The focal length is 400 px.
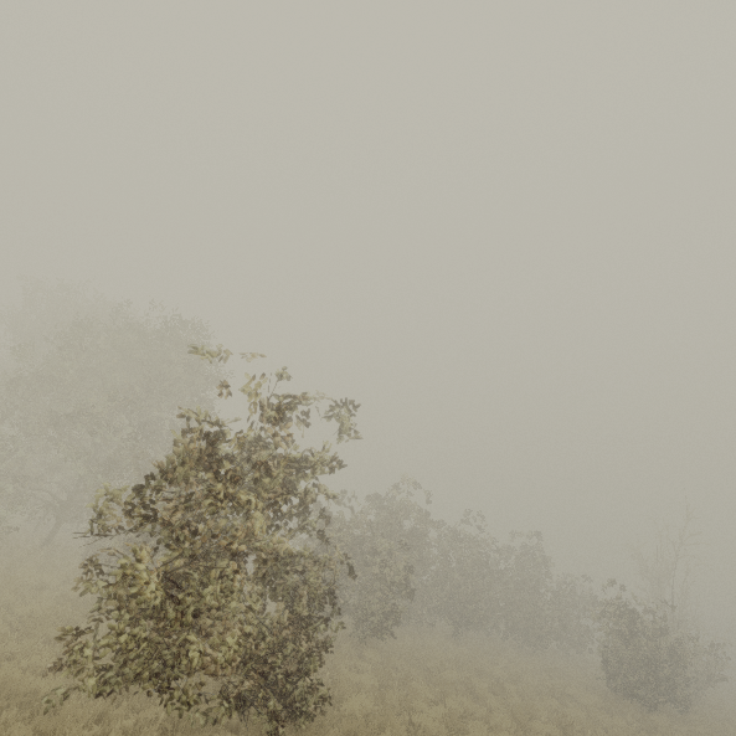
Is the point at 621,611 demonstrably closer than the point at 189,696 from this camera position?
No

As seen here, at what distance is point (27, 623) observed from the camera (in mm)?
9597

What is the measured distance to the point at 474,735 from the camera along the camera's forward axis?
971 cm

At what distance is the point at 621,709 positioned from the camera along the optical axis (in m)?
15.9

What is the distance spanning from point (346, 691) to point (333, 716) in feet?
3.26

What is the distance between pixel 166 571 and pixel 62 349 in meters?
15.5

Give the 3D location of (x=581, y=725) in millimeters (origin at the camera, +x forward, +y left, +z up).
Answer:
(13048, -6930, -11592)

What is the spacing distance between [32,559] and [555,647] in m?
33.4

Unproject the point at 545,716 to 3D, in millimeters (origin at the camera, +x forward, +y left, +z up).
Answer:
(13209, -5832, -11441)

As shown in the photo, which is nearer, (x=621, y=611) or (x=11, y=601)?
(x=11, y=601)

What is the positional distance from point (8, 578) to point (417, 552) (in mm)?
16865

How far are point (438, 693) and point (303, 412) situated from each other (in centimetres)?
1081

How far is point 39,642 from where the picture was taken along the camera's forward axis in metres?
8.99

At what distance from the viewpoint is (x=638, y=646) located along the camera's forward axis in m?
17.9

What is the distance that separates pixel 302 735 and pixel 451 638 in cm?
1649

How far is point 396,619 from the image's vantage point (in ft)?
50.9

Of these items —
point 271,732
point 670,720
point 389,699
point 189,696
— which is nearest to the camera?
point 189,696

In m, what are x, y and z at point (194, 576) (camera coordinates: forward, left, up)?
(5.46, 2.33, -2.82)

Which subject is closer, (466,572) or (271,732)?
(271,732)

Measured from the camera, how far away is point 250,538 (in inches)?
250

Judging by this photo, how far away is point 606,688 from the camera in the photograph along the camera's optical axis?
2087cm

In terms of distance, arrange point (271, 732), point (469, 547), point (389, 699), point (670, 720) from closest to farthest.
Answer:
point (271, 732)
point (389, 699)
point (670, 720)
point (469, 547)

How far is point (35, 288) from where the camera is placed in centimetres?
2827
